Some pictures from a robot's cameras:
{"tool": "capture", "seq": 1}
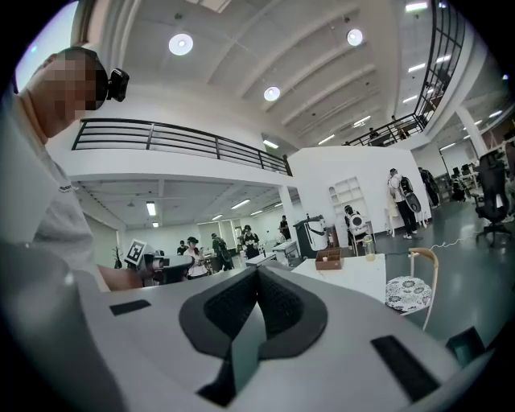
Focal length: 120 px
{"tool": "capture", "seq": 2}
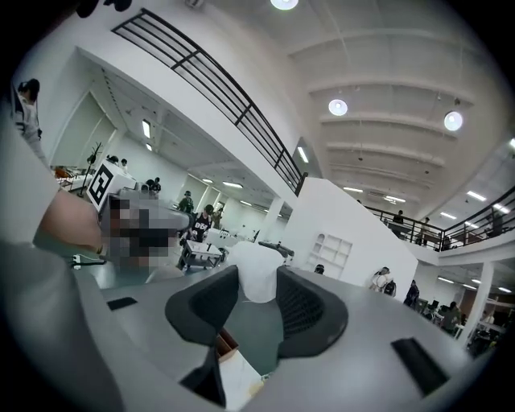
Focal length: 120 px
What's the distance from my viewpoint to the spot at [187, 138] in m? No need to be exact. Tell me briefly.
Looks like 2.6 metres.
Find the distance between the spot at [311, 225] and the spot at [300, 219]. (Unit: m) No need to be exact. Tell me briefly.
That's roughly 0.4 metres.
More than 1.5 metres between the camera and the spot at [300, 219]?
yes
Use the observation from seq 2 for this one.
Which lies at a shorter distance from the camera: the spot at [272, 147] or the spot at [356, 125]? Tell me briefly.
The spot at [272, 147], it seems.
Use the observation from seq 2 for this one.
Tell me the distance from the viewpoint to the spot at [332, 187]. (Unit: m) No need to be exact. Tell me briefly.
Estimated at 3.4 metres.
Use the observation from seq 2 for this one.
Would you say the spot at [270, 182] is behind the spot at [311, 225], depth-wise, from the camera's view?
no
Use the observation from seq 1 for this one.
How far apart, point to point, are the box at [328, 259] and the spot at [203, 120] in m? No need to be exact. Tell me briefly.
3.9 metres or so.
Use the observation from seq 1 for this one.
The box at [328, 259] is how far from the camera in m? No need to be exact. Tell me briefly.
Estimated at 0.8 metres.
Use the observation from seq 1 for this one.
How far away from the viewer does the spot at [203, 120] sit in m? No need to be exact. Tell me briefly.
It's 2.7 metres away.
